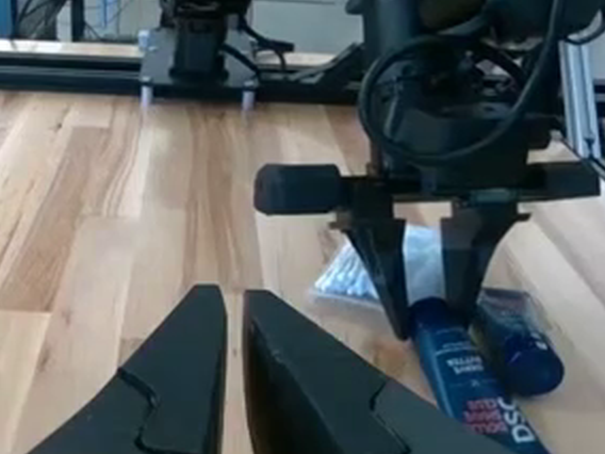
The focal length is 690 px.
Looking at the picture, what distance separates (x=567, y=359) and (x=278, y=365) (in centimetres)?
39.3

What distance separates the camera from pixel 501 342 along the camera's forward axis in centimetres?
40.9

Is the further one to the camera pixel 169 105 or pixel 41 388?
pixel 169 105

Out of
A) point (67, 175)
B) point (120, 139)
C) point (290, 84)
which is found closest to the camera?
point (67, 175)

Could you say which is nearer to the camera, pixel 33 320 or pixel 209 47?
pixel 33 320

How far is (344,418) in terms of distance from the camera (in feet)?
0.224

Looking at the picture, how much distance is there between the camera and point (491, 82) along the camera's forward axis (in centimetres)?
41.5

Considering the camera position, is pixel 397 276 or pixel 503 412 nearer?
pixel 503 412

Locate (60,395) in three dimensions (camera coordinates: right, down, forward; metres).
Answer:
(-0.126, 0.089, 0.347)

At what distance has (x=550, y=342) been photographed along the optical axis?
0.409m

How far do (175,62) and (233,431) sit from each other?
479 mm

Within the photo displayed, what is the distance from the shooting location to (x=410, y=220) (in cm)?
56.0

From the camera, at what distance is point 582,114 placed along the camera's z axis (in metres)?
0.716

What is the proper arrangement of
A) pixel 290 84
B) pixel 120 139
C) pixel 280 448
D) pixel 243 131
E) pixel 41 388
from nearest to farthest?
pixel 280 448 < pixel 41 388 < pixel 120 139 < pixel 243 131 < pixel 290 84

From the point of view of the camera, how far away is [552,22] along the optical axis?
1.101ft

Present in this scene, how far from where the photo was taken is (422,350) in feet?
1.331

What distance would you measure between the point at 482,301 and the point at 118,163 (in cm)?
31.5

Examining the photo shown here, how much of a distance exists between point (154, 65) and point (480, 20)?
1.488ft

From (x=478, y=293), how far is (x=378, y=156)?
99 mm

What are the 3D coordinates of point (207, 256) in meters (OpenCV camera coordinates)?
(-0.067, 0.021, 0.478)

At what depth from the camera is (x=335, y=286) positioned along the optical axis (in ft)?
1.503

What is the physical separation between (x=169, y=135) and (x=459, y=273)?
329 millimetres

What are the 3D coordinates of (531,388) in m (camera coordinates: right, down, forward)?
(0.119, 0.086, 0.400)
